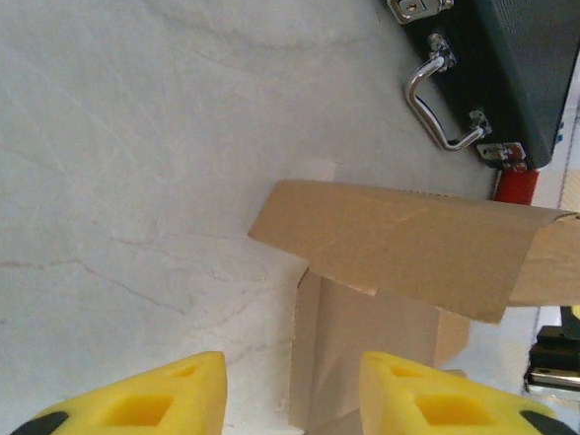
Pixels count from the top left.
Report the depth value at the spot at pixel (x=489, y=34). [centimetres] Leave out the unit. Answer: 27.5
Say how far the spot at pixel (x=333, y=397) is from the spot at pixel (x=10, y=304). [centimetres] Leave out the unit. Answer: 22.4
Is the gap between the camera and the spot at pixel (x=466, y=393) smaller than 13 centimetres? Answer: Yes
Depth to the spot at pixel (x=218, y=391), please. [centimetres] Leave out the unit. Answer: 8.5
